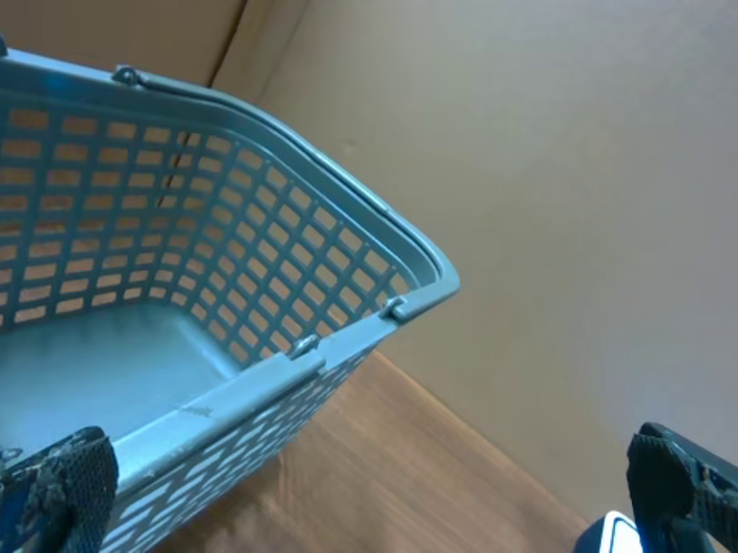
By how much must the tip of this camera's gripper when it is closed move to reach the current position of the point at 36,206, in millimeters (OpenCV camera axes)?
(-254, -87, 286)

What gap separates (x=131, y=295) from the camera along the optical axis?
0.527 m

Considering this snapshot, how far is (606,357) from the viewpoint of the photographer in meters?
0.687

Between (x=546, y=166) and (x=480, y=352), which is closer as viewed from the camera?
(x=546, y=166)

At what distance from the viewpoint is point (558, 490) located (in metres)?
0.757

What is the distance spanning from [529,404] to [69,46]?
0.740m

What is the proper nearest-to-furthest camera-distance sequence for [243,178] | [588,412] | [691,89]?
[243,178] → [691,89] → [588,412]

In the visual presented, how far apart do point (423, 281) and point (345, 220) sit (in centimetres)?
10.3

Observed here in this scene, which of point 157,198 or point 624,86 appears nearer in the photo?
point 157,198

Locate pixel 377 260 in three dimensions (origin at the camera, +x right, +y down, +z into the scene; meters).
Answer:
(0.008, -0.015, 0.478)

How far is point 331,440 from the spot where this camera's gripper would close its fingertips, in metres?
0.528

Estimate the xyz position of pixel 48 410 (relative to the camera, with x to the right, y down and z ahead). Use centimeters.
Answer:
(-25.6, 10.8, 39.9)

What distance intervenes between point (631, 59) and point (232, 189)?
0.499m

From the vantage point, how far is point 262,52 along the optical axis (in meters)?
0.749

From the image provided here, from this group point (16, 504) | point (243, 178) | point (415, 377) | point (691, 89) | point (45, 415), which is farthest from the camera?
point (415, 377)

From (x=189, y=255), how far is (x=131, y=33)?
0.271 m

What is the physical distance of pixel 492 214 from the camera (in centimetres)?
70.4

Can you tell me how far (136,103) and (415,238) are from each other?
0.256 m

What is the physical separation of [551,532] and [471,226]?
1.439 feet

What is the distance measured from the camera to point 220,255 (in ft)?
1.775

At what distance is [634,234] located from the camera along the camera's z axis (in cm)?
63.9

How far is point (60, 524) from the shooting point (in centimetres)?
8.0

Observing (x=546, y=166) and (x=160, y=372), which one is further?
(x=546, y=166)

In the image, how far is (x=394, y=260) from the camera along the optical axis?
18.18 inches

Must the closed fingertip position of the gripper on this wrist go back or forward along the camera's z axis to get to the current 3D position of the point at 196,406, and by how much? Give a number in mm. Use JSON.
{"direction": "forward", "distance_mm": 73}

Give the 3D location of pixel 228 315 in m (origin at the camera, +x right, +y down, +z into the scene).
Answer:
(-0.159, 0.044, 0.566)

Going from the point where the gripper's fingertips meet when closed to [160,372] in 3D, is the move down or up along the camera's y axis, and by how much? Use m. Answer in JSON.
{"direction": "down", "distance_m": 0.061}
